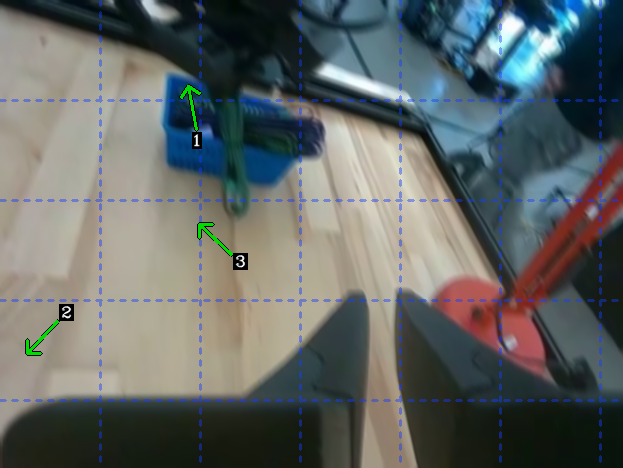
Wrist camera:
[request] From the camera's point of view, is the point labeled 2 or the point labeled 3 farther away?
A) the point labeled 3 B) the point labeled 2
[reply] A) the point labeled 3
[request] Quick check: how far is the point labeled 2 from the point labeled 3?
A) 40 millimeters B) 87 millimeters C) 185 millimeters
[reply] C) 185 millimeters
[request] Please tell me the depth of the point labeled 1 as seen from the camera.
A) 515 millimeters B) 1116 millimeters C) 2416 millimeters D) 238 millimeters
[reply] A) 515 millimeters
